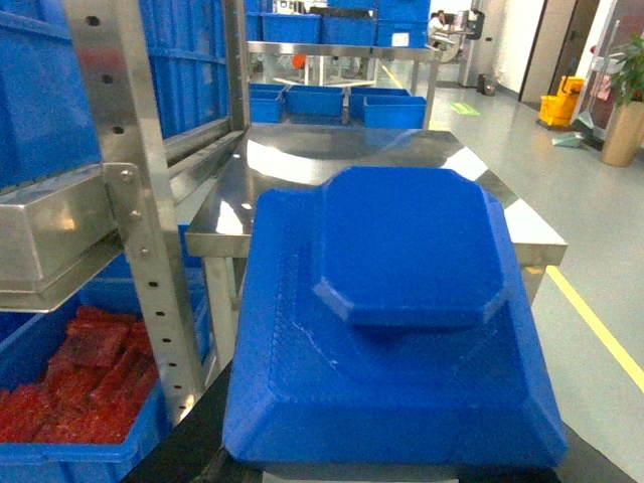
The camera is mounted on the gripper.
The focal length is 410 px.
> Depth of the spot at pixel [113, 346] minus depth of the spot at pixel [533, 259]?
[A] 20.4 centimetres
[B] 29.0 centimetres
[B] 29.0 centimetres
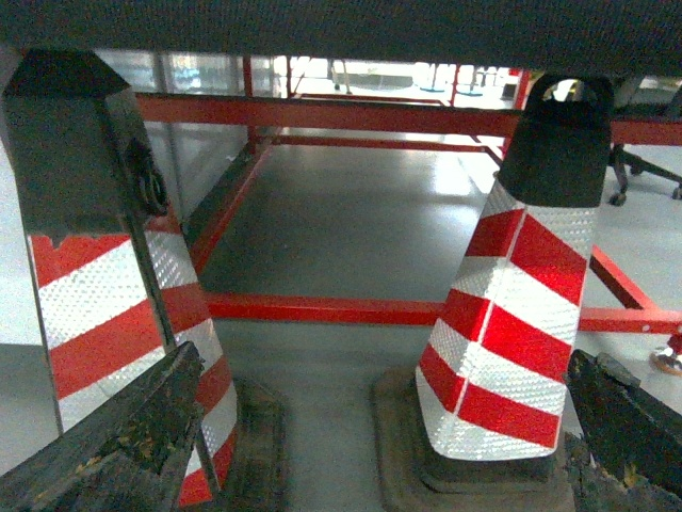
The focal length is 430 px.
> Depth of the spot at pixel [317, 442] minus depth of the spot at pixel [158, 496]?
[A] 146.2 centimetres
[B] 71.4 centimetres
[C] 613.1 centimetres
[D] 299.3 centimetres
[B] 71.4 centimetres
